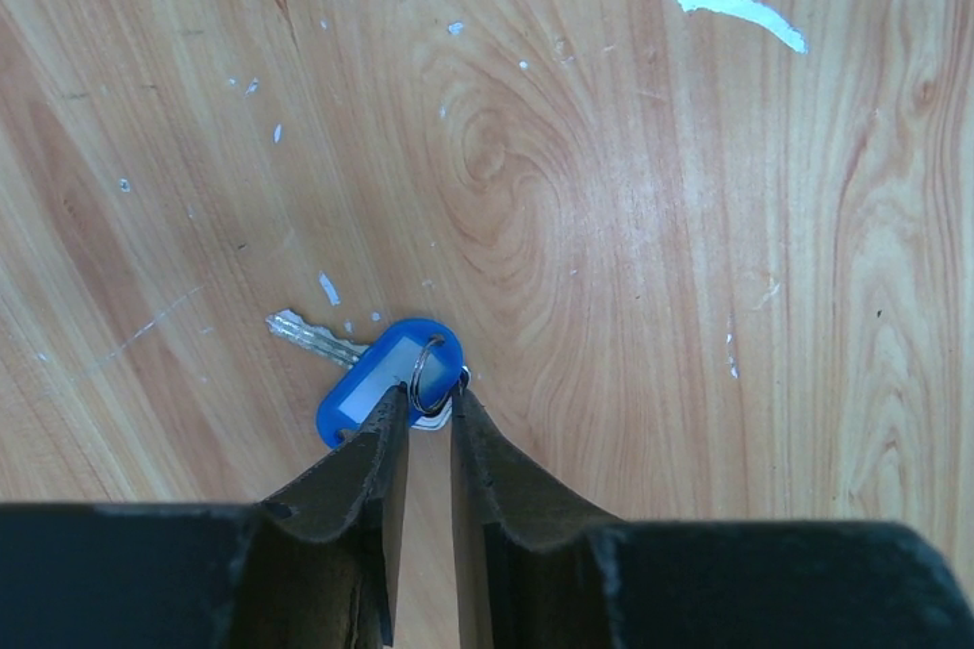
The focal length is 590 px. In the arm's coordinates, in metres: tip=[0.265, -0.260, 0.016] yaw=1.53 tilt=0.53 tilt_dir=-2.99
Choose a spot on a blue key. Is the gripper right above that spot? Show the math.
Blue key: at (387, 364)
Where the gripper would land: (430, 397)
Offset right in the image ≈ -0.010 m
Offset up in the image ≈ 0.010 m
Image right, in the arm's axes = (cos(yaw), sin(yaw)) = (cos(1.53), sin(1.53)) = (0.041, 0.999)
Image up, in the arm's axes = (-sin(yaw), cos(yaw)) = (-0.999, 0.041)
Move = offset right × image right + offset up × image up = -0.010 × (0.041, 0.999) + 0.010 × (-0.999, 0.041) = (-0.010, -0.010) m
New position = tip + move = (0.265, -0.260) + (-0.010, -0.010) = (0.255, -0.270) m
Distance to move = √((-0.010)² + (-0.010)²) = 0.014 m
Lined up (within 0.02 m)? 0.014 < 0.02, so yes
